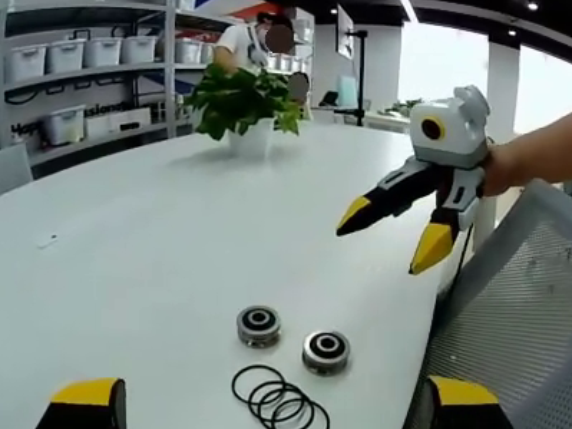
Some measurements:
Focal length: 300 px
Question: How much distance lies between the green plant at pixel 245,99 and the point at 406,92, point to point? Round it.
Answer: 468 cm.

Question: How far is the point at 410,68 located from the point at 257,190? Round it.
Answer: 503 cm.

Question: please estimate depth for the point at 257,190
Round it.
Answer: 66 cm.

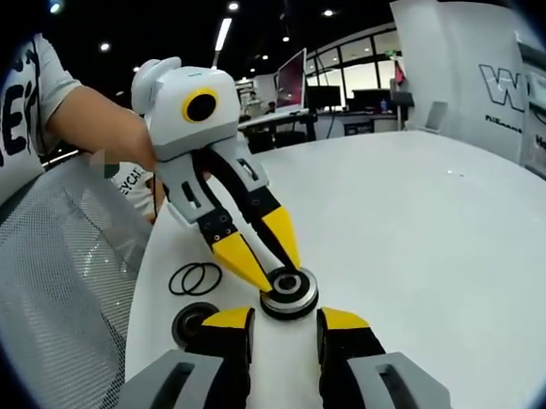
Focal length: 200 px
Question: How much distance lies between the wheel at pixel 290,292 and the point at 410,321, point to point? Round it.
Answer: 9 cm.

Question: How far is the point at 180,178 located from the point at 368,144? Round it.
Answer: 54 cm.

Question: please estimate depth for the wheel at pixel 290,292
Round it.
Answer: 12 cm.

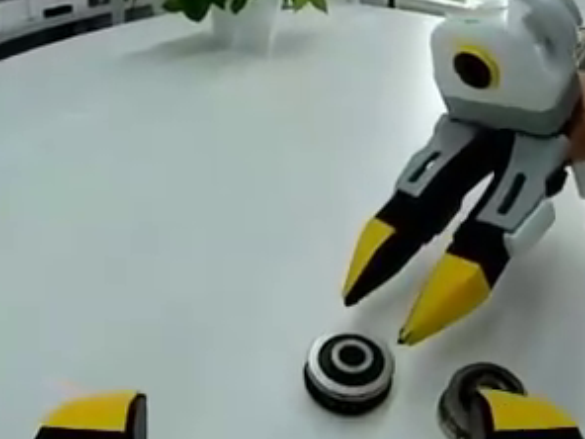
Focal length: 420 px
Question: How much distance lies between the point at 149,149 and the point at 244,230, point to point? Round it.
Answer: 17 cm.

Question: How far is the wheel at pixel 348,372 located from the point at 129,236? Round it.
Answer: 19 cm.

Question: please estimate depth for the point at 149,149
Round it.
Answer: 41 cm.

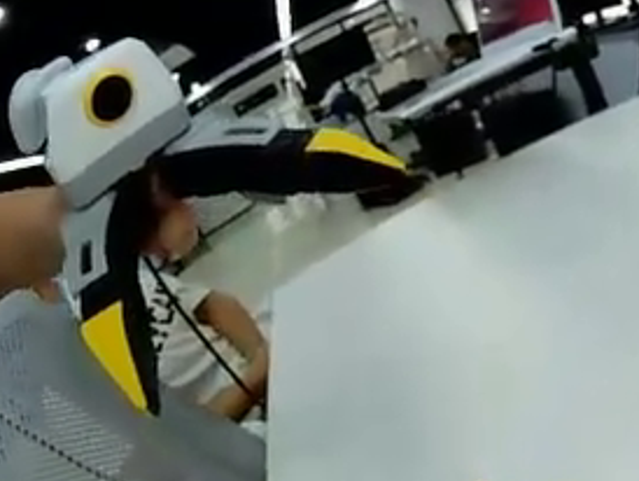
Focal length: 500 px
Question: How much distance lies between the point at 584,152 and the point at 537,337, point to point? Round it.
Answer: 29 cm.

Question: How far is the point at 411,442 located from the point at 162,337? Round it.
Answer: 73 cm.

Question: please estimate depth for the point at 537,337
Round it.
Answer: 22 cm.

